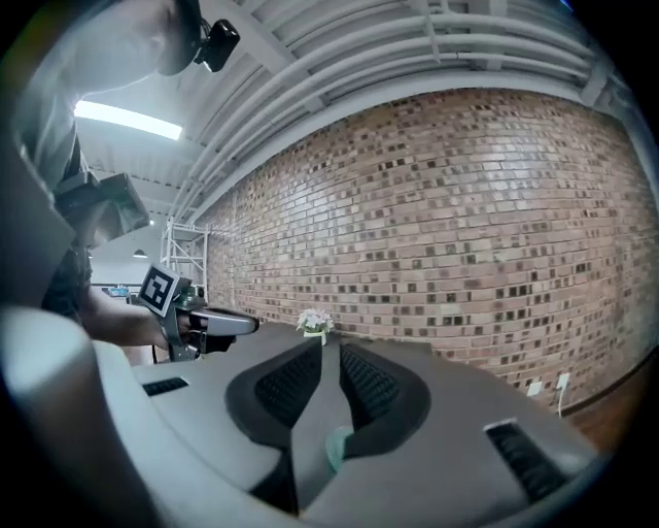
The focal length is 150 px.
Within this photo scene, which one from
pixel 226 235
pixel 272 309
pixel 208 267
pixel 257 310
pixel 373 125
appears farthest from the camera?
pixel 208 267

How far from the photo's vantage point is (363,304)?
0.865 metres

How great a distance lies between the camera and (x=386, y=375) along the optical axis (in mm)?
63

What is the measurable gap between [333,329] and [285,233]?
0.794m

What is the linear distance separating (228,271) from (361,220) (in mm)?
1658

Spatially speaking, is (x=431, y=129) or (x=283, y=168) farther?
(x=283, y=168)

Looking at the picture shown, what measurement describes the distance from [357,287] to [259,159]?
1.696m

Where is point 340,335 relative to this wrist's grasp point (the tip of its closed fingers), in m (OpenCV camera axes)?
(0.069, 0.420, 0.806)

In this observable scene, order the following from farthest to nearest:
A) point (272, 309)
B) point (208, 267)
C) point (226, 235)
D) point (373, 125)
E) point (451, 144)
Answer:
point (208, 267), point (226, 235), point (272, 309), point (373, 125), point (451, 144)

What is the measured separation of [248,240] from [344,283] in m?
1.105

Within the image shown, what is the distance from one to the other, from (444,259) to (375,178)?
0.600 m

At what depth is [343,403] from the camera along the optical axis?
36.5cm

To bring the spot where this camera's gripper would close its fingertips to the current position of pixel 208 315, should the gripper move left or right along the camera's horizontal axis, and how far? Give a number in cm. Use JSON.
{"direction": "left", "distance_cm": 17.7}

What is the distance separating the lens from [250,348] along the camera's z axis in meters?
0.730

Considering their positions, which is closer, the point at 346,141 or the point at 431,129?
the point at 431,129

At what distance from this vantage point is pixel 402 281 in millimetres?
769

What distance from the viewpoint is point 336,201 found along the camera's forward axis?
38.75 inches

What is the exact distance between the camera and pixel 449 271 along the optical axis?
65.4 centimetres

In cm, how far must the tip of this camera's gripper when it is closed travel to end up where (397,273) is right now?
76.8

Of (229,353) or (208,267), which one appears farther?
(208,267)

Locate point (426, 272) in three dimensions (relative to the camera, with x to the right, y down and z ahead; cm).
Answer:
(48.6, 6.5, 70.9)

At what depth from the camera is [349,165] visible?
0.949m

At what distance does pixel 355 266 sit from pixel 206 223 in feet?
8.801

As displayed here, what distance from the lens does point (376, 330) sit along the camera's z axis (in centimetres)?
82.0

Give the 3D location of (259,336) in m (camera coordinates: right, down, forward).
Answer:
(-0.455, 0.496, 0.894)

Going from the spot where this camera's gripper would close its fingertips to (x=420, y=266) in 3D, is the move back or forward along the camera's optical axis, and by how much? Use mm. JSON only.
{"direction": "forward", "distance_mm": 620}

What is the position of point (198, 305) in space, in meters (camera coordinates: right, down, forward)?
(-0.222, 0.077, 0.209)
